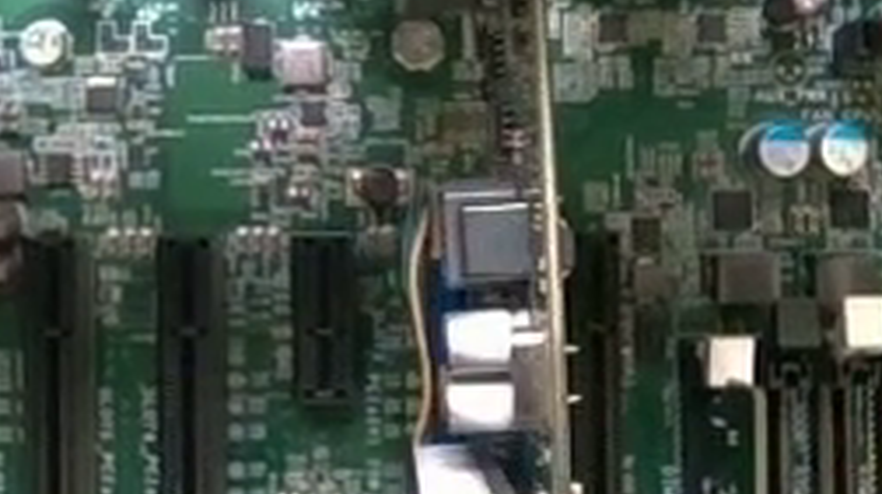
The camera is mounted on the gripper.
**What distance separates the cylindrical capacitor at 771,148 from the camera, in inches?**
8.3

